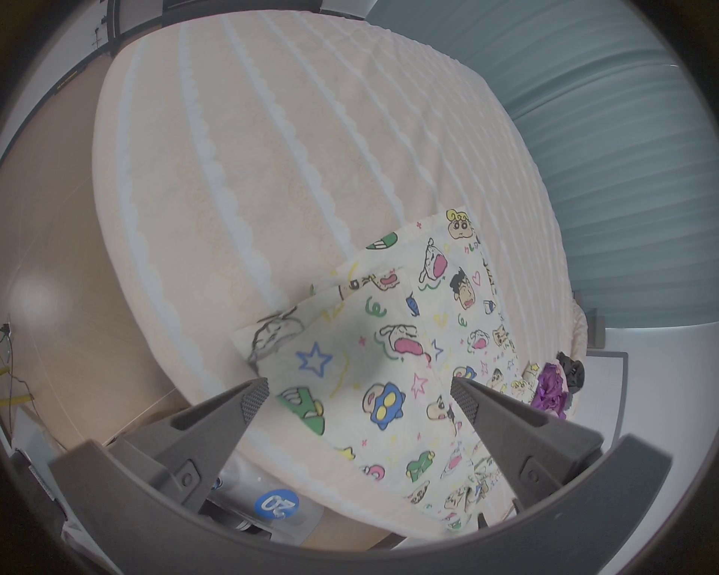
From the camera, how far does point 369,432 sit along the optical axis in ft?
0.492

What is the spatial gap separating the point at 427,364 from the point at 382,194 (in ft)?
0.610

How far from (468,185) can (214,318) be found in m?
0.385

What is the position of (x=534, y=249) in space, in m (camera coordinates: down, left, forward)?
(-0.106, -0.499, 0.429)

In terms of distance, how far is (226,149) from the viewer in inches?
4.89

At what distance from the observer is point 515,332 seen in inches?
12.82

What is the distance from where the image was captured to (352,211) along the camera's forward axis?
176mm

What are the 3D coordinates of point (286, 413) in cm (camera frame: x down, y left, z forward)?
(10.1, 5.7, 13.3)

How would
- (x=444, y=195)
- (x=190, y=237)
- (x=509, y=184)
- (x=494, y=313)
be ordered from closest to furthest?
1. (x=190, y=237)
2. (x=444, y=195)
3. (x=494, y=313)
4. (x=509, y=184)

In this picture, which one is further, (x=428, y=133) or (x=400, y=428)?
(x=428, y=133)

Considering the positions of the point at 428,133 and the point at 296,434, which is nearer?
the point at 296,434

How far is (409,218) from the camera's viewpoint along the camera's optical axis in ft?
0.684

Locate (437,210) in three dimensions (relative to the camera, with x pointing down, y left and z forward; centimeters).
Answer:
(-9.9, -10.2, 23.1)

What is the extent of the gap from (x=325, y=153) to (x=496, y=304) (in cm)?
32.6

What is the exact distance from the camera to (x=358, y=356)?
0.152m

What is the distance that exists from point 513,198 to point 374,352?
0.529 m

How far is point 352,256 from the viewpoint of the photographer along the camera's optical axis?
0.172 metres

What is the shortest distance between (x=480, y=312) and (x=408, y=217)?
0.173 m

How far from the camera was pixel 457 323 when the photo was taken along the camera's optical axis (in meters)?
0.225

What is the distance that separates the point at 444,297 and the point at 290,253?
6.85 inches

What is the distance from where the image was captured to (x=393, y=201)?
7.88 inches

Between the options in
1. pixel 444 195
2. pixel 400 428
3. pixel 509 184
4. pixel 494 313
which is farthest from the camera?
pixel 509 184
